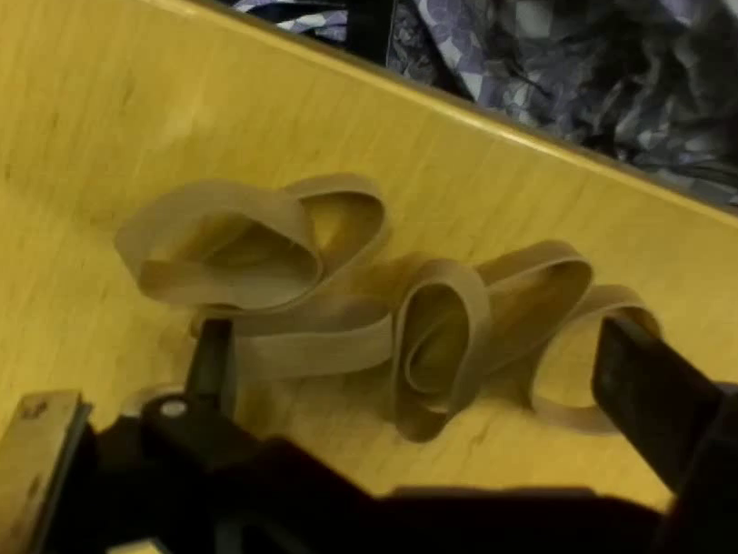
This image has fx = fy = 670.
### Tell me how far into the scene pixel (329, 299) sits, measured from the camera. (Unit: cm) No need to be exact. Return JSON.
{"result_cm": 18}

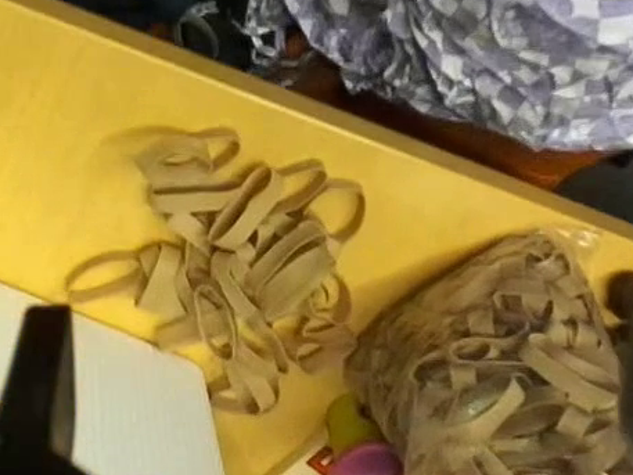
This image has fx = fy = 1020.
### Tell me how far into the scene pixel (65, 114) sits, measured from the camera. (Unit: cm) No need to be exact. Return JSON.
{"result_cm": 56}

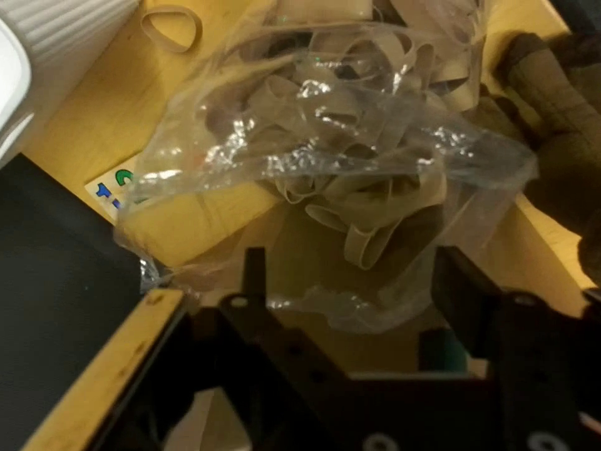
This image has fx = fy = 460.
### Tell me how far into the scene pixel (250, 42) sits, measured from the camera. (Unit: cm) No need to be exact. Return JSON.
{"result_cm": 22}

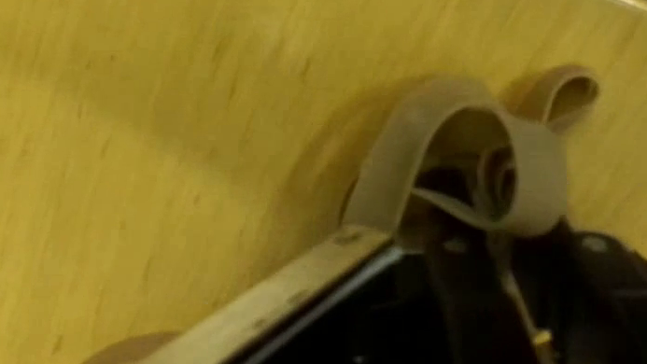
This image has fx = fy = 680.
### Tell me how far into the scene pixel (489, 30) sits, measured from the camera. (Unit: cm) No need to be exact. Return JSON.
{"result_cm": 15}

